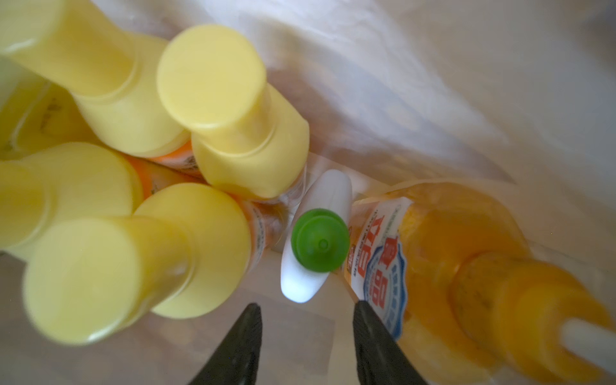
left-right and up-down from the gripper axis to the green cap (meters): 0.01 to the right; 0.03 up
